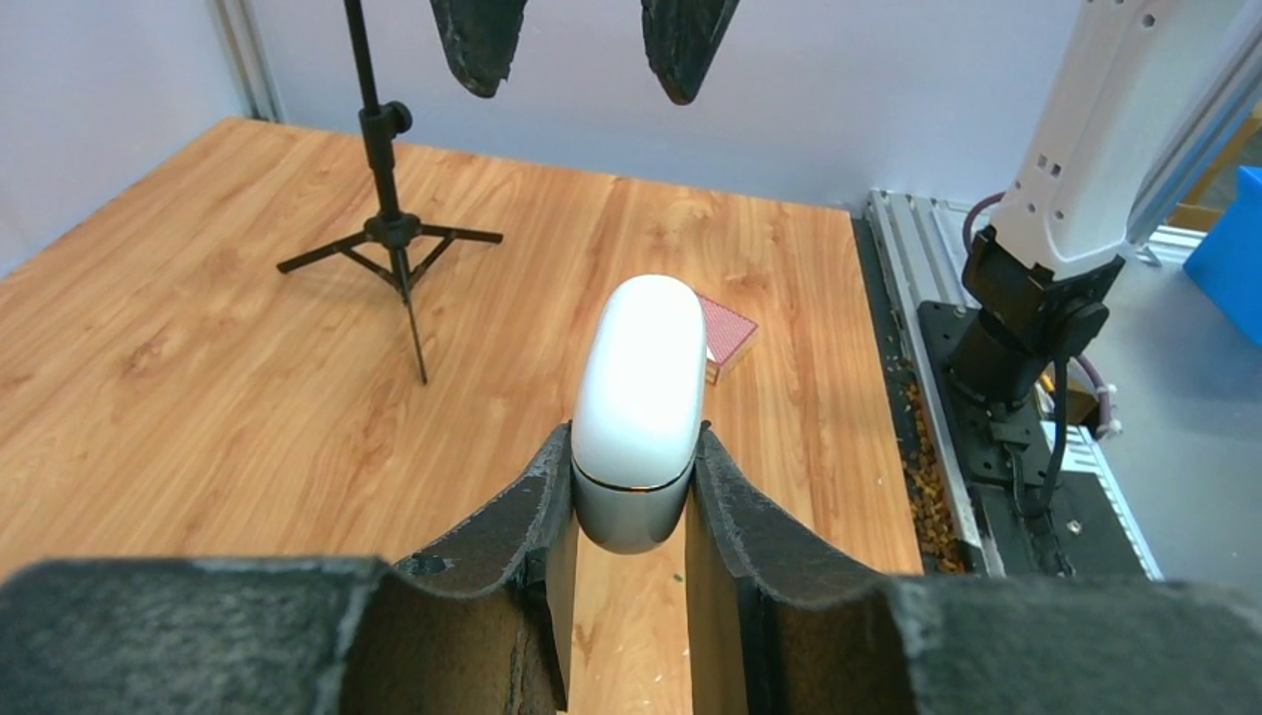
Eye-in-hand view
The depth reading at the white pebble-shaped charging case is 11.2 cm.
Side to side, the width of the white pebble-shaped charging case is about 2.2 cm.
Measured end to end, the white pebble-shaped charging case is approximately 5.4 cm.
